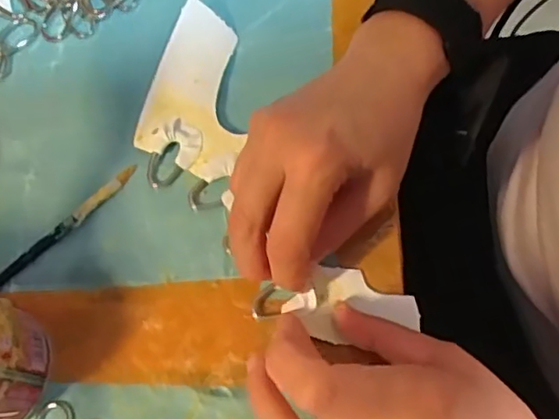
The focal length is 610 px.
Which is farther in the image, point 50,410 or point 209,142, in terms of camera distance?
point 209,142

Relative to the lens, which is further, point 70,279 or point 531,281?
point 531,281

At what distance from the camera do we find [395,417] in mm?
230

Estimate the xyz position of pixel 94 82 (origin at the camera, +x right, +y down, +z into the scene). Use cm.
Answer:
(-11.6, -8.0, 37.9)

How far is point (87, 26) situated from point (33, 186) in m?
0.115

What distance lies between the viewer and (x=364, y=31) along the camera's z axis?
31.8 centimetres

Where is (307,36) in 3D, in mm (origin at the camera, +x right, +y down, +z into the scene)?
(17, -109, 375)

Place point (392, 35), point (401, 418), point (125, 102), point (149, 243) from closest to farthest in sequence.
point (401, 418)
point (392, 35)
point (149, 243)
point (125, 102)

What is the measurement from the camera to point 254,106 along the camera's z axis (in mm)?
365

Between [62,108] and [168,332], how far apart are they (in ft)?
0.513

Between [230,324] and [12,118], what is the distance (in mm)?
185

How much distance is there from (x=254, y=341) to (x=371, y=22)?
177 millimetres

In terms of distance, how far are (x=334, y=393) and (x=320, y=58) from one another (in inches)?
8.64

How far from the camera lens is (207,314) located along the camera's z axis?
319 mm

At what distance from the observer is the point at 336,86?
0.945ft

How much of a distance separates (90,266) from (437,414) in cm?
19.2

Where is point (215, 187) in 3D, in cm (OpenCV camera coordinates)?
(-3.5, -1.3, 34.0)

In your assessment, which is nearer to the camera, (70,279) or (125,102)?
(70,279)

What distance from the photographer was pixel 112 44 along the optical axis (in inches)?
15.18

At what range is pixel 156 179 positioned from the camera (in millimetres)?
344

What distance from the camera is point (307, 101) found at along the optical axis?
11.21 inches

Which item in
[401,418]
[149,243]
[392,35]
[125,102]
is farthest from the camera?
[125,102]

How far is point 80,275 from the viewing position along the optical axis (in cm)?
32.9
